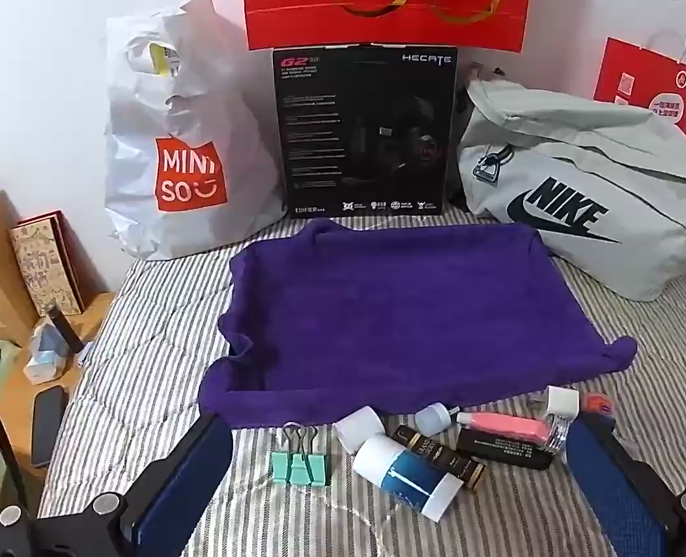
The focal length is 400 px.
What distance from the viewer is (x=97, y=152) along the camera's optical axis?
1.826 ft

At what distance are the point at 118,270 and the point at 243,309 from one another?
502 millimetres

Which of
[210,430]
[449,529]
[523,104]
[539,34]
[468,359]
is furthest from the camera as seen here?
[539,34]

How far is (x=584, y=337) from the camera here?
31.2 cm

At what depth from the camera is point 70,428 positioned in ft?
1.027

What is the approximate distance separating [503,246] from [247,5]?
40.0 centimetres

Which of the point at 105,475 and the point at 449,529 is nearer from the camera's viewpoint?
the point at 449,529

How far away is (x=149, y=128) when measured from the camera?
37.8 centimetres

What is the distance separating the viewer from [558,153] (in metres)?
0.400

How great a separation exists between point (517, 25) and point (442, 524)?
1.581ft

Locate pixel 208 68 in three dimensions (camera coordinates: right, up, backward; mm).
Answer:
(-139, 207, -343)

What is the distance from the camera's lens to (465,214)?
526mm

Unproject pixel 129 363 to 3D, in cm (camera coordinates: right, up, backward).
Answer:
(-22.9, -8.5, -37.4)

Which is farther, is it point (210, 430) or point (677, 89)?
point (677, 89)

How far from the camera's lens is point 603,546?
0.642ft

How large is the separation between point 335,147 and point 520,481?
0.404 m

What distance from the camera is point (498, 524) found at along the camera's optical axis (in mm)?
229

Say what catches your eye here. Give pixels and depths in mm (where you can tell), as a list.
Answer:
- black tube (503, 450): 265 mm
- wooden bedside shelf (17, 400)
- white Miniso bag (178, 144): 384 mm
- purple cloth (406, 313): 388 mm
- black headset box (367, 131): 450 mm
- grey Nike bag (601, 196): 360 mm
